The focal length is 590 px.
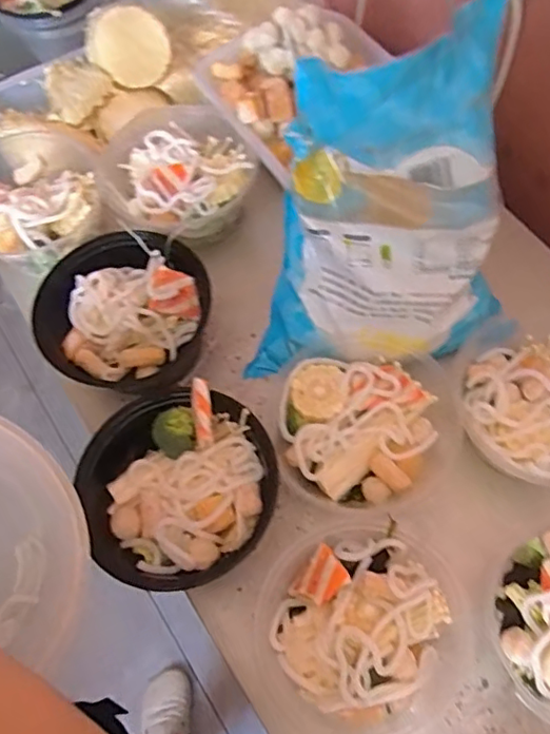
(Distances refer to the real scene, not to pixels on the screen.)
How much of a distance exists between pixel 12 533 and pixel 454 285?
0.449m

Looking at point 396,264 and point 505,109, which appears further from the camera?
point 505,109

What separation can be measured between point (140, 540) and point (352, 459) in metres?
0.194

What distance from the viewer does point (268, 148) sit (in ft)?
2.296

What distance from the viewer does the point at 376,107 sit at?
0.415 m

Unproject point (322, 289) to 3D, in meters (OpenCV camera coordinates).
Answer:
(0.045, -0.070, 0.550)

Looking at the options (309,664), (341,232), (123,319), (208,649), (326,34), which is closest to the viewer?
(309,664)

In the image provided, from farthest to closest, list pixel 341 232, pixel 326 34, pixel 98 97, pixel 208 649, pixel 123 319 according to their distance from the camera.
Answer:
pixel 208 649 → pixel 98 97 → pixel 326 34 → pixel 123 319 → pixel 341 232

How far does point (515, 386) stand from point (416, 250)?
15.1 centimetres

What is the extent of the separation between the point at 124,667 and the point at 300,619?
1084mm

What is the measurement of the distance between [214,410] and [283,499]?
0.107 m

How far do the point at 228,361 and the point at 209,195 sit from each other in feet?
0.574

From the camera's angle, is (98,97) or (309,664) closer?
(309,664)

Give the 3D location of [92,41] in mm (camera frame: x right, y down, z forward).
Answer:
(-236, -422, 829)

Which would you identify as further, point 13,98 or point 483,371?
point 13,98

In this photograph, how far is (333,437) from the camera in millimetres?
505

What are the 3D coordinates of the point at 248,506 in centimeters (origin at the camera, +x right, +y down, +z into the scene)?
(-2.2, 11.8, 49.7)

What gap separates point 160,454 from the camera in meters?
0.541

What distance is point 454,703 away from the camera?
1.521ft

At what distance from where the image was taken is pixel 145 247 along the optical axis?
2.024 feet

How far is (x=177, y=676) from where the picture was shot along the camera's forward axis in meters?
1.287

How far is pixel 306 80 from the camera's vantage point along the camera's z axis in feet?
1.441

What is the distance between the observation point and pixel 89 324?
1.944ft
